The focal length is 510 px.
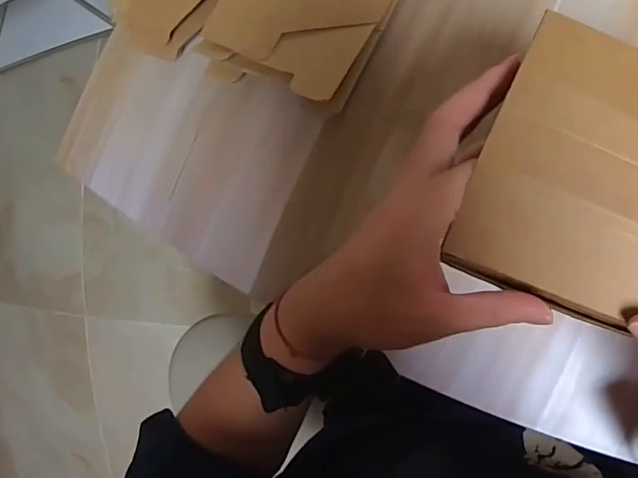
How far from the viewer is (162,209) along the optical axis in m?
0.496

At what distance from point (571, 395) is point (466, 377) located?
90 millimetres

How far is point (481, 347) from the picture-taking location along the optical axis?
39.4 centimetres

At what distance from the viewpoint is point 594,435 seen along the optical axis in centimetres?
36.6

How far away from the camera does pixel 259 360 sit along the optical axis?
322 mm

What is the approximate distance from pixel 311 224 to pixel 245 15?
193 mm

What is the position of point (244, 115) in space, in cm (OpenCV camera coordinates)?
(-7.2, -10.9, 45.9)

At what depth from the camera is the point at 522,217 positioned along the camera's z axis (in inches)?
9.38

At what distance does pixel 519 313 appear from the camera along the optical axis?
240mm

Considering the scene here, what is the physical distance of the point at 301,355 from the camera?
29.9cm

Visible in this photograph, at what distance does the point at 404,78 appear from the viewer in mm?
424

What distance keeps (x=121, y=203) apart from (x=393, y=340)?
356 millimetres

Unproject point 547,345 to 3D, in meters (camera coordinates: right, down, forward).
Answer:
(0.180, 0.091, 0.381)

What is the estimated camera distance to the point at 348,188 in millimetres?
438

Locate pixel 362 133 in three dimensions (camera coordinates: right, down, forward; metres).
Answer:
(0.036, -0.089, 0.431)
